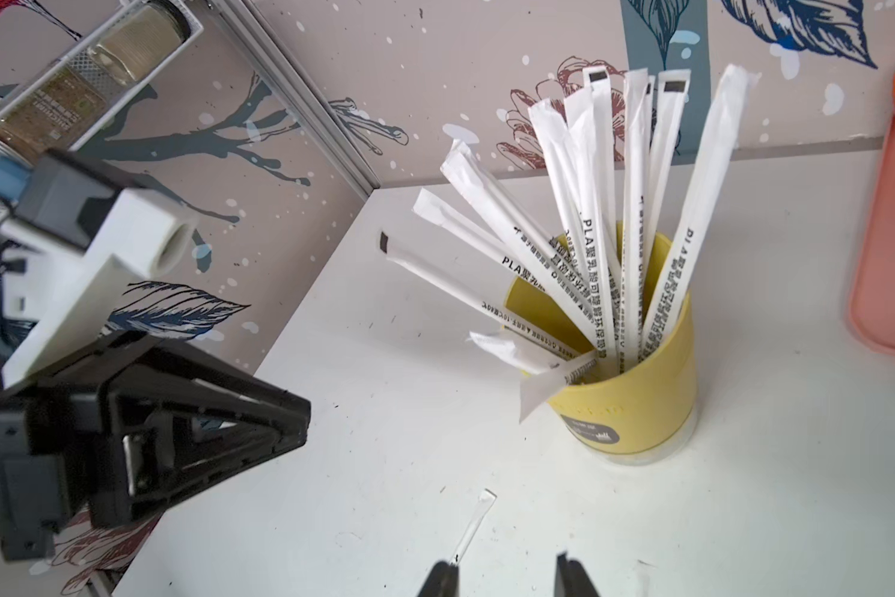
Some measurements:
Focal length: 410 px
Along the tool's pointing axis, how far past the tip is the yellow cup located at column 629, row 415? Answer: approximately 14.2 centimeters
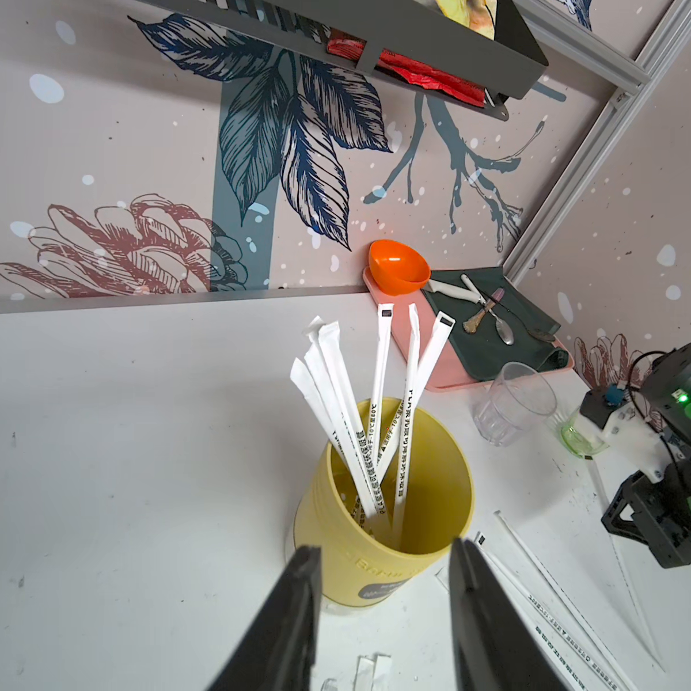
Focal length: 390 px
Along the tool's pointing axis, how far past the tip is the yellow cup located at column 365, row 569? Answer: approximately 10.8 centimeters
